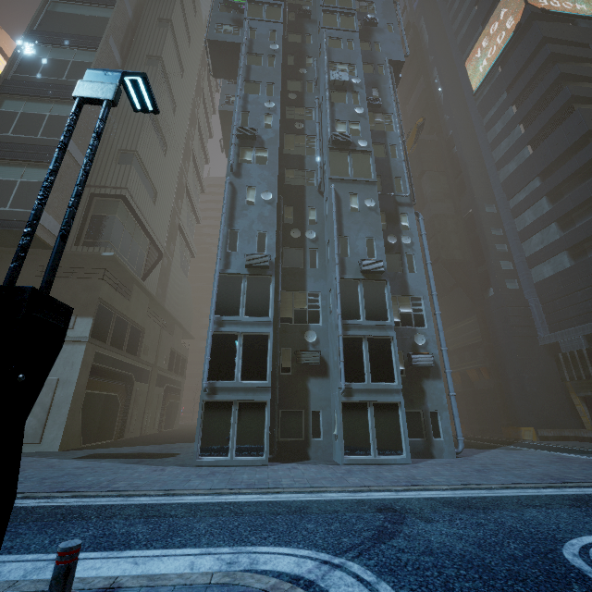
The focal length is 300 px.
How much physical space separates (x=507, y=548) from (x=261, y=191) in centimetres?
1673

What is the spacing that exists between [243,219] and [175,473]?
12.0m

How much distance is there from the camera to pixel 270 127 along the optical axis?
1908 cm

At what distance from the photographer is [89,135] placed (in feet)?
74.2

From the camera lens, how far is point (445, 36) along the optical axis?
140 feet

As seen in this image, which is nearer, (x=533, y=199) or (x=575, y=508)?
(x=575, y=508)

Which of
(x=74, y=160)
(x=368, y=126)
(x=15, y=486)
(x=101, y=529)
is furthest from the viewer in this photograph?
(x=74, y=160)

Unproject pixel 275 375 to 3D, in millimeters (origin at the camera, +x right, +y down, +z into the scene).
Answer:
(-1040, 3954, 14797)

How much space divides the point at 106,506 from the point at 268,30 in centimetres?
2970

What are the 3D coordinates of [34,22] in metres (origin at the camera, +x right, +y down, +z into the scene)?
(-21.39, -22.38, 24.23)

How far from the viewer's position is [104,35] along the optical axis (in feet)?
79.5

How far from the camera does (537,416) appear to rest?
24031 millimetres

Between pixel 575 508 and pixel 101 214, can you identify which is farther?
pixel 101 214

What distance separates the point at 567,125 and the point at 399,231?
20.5 m

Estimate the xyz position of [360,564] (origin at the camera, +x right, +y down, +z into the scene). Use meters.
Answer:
(0.95, 3.97, 4.38)

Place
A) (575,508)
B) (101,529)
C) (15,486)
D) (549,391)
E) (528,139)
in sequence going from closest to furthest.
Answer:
(15,486) < (101,529) < (575,508) < (549,391) < (528,139)

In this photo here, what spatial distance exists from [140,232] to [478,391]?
35739 millimetres

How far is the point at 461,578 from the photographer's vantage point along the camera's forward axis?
402 cm

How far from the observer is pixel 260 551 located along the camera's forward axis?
477 cm

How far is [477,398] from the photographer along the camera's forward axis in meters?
29.5

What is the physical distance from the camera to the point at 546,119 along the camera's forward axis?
2714 centimetres

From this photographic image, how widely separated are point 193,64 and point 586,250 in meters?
48.3
